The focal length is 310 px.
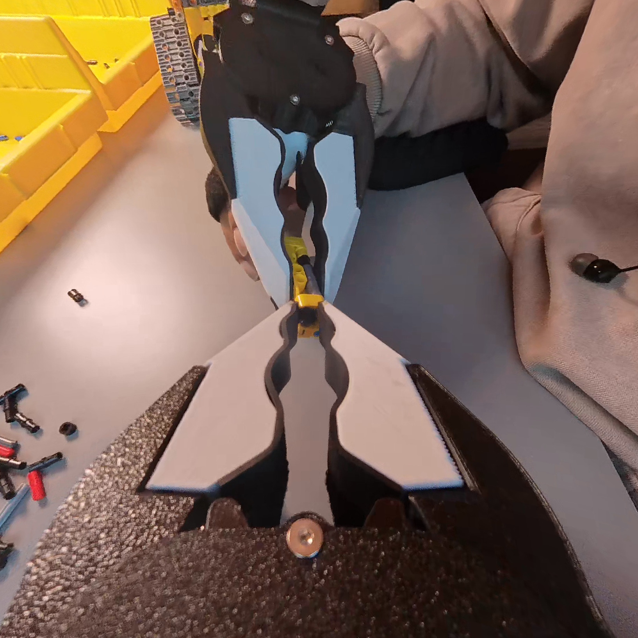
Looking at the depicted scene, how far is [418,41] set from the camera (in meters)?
0.267

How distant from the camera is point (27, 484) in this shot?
16.1cm

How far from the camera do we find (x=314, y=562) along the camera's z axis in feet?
0.160

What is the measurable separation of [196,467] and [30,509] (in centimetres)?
17.1

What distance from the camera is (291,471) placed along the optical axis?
0.167 meters

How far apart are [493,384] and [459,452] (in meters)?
0.147

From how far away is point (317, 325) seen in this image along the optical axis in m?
0.156

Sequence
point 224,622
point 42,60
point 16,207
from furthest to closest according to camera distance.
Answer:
point 42,60, point 16,207, point 224,622

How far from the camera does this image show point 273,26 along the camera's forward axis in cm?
17.1

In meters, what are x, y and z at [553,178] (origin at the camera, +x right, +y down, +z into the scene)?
(0.152, -0.089, 0.213)

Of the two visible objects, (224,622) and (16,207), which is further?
(16,207)

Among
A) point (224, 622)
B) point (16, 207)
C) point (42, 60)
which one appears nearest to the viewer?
point (224, 622)

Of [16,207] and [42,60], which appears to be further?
[42,60]

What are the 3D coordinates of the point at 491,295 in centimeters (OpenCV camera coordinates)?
(12.6, -1.5, 23.3)

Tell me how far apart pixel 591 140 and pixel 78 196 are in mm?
412

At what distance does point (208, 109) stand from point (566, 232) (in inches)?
8.67

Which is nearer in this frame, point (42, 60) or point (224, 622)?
point (224, 622)

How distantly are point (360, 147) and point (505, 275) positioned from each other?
14.8 cm

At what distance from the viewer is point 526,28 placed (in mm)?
260

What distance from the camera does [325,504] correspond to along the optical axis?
0.157 meters

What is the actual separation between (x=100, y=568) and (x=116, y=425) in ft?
0.529

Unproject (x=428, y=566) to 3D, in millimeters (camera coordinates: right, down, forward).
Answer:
(17, 39, 46)

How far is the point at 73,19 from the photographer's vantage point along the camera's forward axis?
46.0 centimetres
